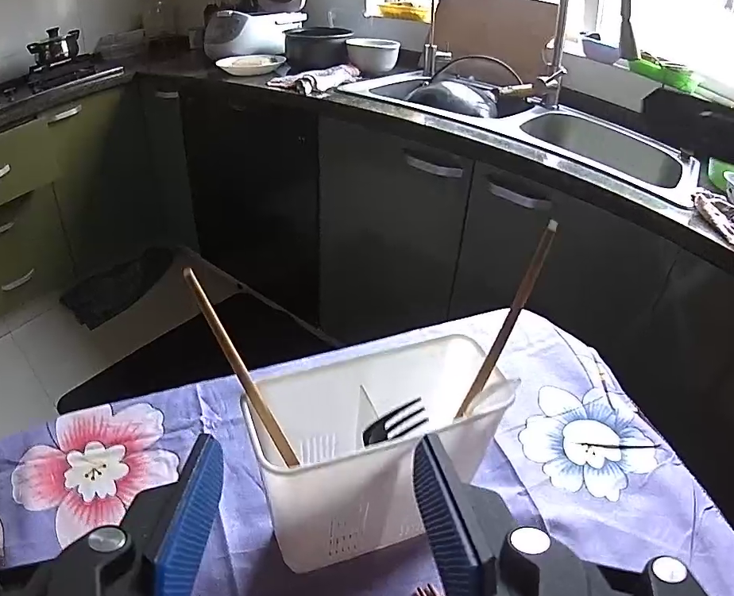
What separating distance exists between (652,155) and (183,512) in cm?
121.8

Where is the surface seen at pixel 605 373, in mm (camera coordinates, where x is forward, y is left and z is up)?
(496, -268, -80)

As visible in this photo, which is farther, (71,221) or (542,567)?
(71,221)

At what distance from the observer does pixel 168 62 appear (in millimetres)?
1527

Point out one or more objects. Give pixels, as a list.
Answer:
- white basket (377,444)

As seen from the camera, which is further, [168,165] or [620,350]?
[168,165]

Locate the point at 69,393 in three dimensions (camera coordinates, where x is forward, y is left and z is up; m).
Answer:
(1.306, 0.926, -0.291)

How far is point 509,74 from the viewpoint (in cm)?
116.8

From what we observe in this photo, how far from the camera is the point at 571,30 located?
114.3 centimetres

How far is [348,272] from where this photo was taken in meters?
1.27

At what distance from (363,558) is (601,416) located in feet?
0.93

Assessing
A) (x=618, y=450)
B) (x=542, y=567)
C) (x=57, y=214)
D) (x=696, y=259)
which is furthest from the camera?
(x=57, y=214)

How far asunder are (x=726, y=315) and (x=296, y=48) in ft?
4.05

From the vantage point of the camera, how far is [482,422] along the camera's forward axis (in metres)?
0.25

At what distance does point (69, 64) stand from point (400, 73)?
126.1 cm

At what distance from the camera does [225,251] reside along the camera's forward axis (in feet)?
5.43

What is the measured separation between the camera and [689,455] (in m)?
0.80

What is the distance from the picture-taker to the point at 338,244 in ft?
4.09
